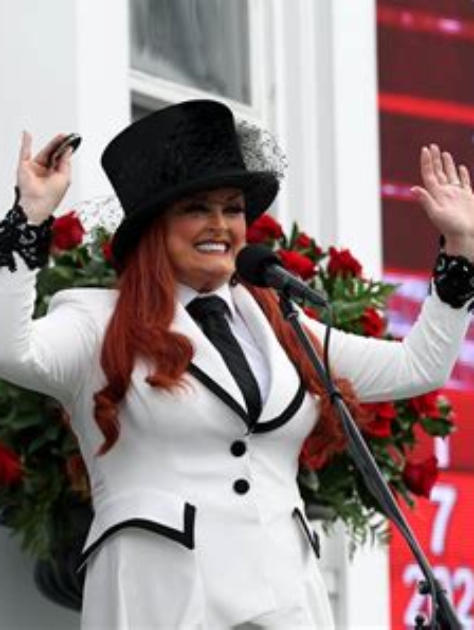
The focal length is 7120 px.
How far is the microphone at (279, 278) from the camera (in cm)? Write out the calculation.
Opposite edges: (236, 256), (327, 302)
Physical size parallel to the image plane ≈ 14.4 cm
Size in pixels = sqrt((327 - 236)^2 + (302 - 256)^2) = 102 px
Depth = focal length * physical size / size in pixels = 7120 * 14.4 / 102 = 1005.2 cm
